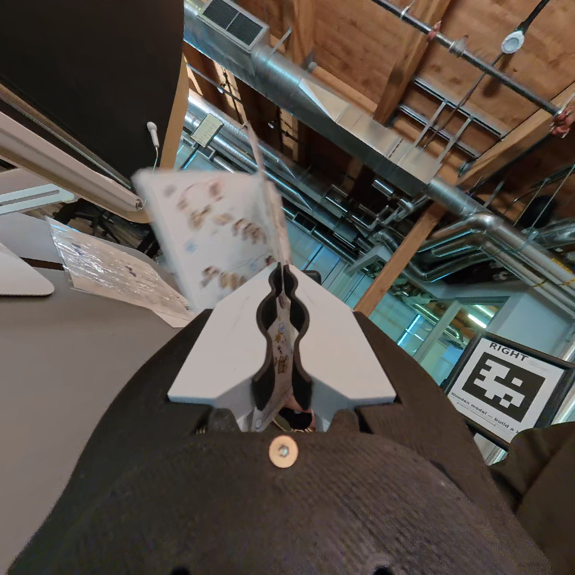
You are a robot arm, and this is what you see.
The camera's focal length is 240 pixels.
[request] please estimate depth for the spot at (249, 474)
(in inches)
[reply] 1.8 in
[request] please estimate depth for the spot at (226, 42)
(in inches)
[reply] 98.5 in
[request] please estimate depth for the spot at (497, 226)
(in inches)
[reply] 85.9 in
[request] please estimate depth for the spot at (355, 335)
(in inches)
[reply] 3.3 in
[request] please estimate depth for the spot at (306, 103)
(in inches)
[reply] 100.8 in
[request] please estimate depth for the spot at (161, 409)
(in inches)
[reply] 2.4 in
